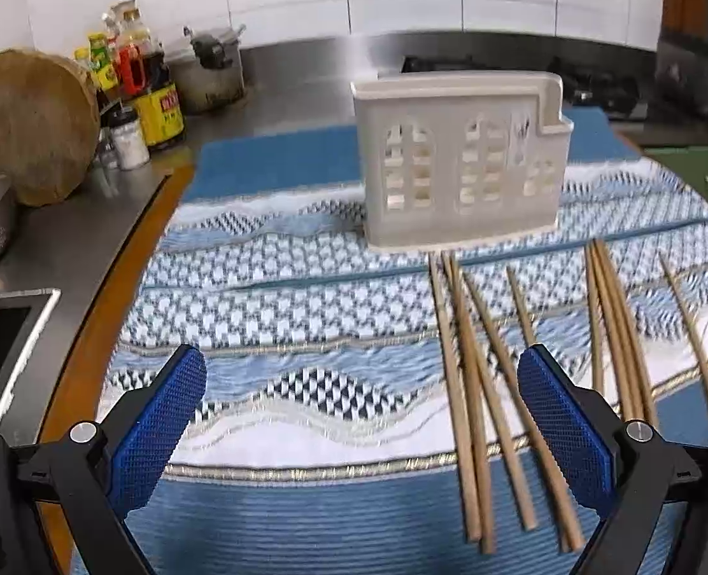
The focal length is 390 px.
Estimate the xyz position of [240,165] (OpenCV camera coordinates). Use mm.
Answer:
(-158, -165, 509)

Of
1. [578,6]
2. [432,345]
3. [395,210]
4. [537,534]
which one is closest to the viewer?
[537,534]

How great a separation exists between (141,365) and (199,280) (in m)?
0.098

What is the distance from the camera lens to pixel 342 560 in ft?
0.566

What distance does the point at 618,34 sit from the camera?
89.8 centimetres

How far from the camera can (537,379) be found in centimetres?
10.0

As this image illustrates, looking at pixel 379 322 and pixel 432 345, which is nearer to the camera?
pixel 432 345

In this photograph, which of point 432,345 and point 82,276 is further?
point 82,276

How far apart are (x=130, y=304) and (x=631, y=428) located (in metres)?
0.371

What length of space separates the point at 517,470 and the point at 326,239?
0.261 meters

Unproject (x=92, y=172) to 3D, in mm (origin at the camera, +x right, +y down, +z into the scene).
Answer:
(-525, -212, 632)

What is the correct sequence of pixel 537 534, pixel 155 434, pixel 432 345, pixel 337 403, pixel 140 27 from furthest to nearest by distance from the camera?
pixel 140 27 > pixel 432 345 > pixel 337 403 > pixel 537 534 > pixel 155 434

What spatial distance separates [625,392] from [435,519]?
151 mm

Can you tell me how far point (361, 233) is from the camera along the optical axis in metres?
0.375

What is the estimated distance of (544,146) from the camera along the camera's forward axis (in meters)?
0.288

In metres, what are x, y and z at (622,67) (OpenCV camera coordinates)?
(0.929, -0.724, 0.953)

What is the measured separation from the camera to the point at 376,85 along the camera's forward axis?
11.72 inches

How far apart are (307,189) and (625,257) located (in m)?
0.358

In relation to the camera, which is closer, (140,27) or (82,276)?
(82,276)

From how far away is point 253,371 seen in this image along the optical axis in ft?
0.882

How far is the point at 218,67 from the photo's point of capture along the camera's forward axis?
2.175ft

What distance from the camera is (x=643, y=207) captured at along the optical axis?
14.17 inches

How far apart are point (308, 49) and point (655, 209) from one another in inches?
36.01
